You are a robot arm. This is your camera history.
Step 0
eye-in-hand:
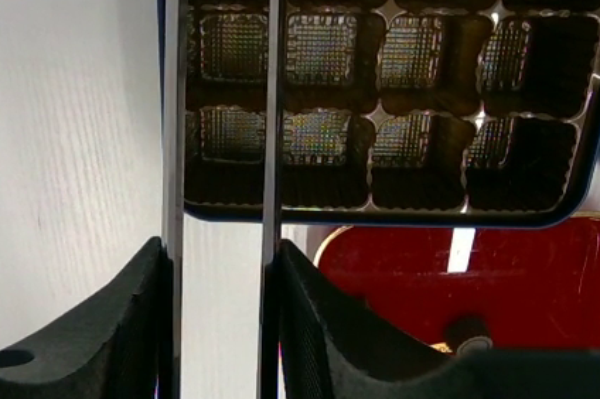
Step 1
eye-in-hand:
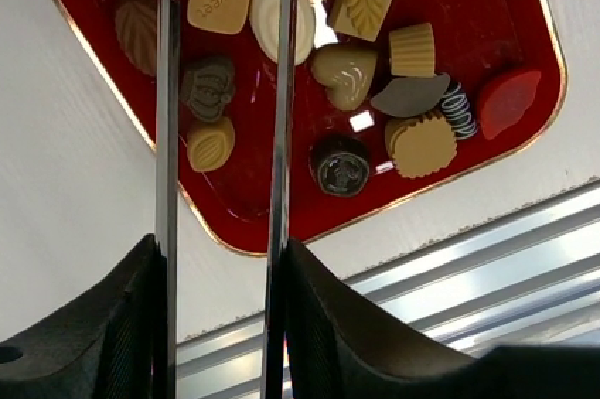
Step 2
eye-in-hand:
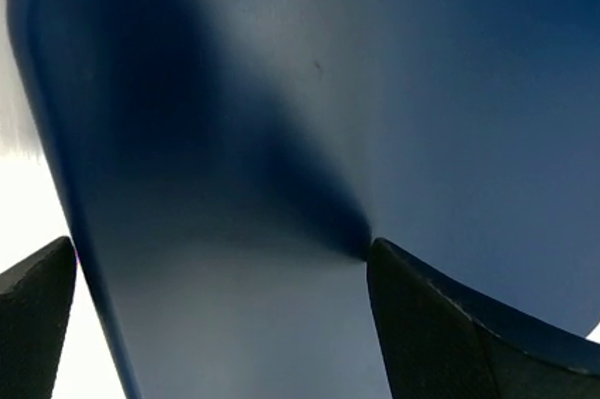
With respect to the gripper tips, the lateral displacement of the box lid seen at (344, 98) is 2.8 cm right.
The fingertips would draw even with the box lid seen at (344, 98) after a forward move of 1.2 cm.
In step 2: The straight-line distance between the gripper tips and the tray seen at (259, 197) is 2.8 cm.
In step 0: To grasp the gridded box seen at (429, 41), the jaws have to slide right.
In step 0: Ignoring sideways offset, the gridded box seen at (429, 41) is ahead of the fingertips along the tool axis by 11.5 cm.
